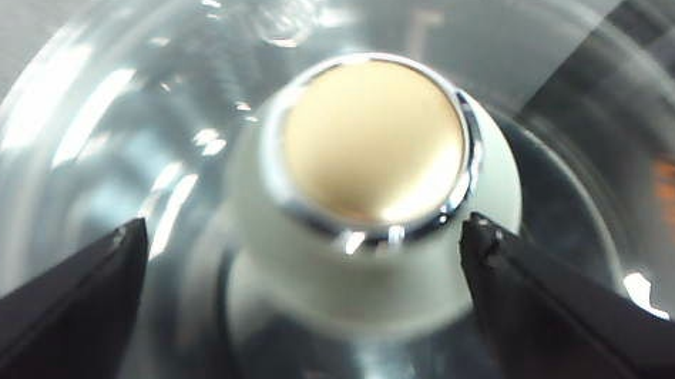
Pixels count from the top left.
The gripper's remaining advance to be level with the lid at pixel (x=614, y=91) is 104 millimeters.
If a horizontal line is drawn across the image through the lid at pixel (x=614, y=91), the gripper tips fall below it.
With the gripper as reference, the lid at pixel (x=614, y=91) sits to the right.
